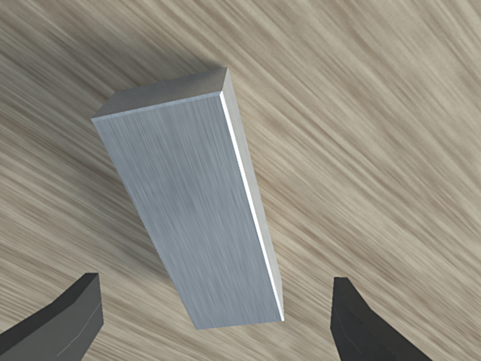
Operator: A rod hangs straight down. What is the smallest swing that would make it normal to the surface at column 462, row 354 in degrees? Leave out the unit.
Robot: 0
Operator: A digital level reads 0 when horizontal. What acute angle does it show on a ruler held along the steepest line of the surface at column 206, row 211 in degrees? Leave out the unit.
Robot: 0
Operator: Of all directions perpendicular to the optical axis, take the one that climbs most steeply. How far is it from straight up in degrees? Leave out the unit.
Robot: 56
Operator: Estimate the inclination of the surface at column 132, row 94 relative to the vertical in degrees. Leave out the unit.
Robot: 0
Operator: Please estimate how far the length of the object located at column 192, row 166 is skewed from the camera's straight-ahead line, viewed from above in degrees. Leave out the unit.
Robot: 17
